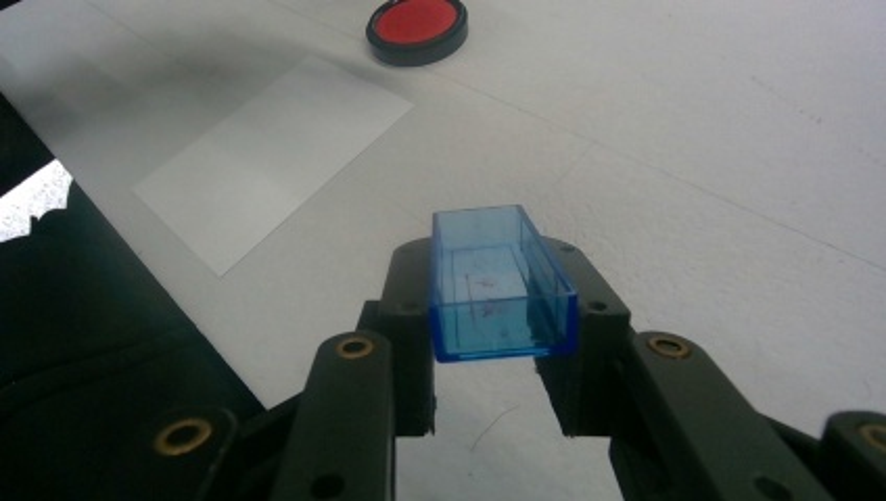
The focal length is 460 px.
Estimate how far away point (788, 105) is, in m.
0.23
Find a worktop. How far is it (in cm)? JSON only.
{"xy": [709, 178], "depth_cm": 21.4}
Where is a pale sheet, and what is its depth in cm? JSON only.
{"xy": [274, 157], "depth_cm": 27.0}
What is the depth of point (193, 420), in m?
0.06
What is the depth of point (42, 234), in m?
0.29
